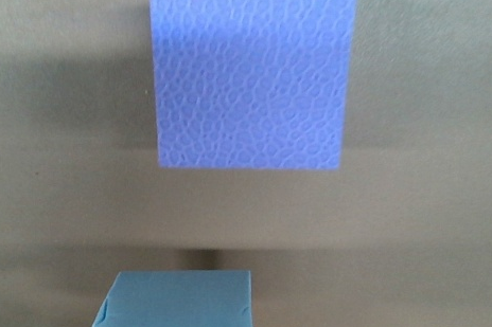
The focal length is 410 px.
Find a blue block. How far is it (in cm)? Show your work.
Location: (253, 38)
Endpoints: (154, 66), (348, 66)
Size in the image = 348 - 154 = 194 px
Real size: about 5.6 cm
Distance = focal length * real size / size in the image = 410 * 5.6 / 194 = 11.8 cm
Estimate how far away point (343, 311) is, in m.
0.220
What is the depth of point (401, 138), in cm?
18.4
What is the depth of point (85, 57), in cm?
18.4
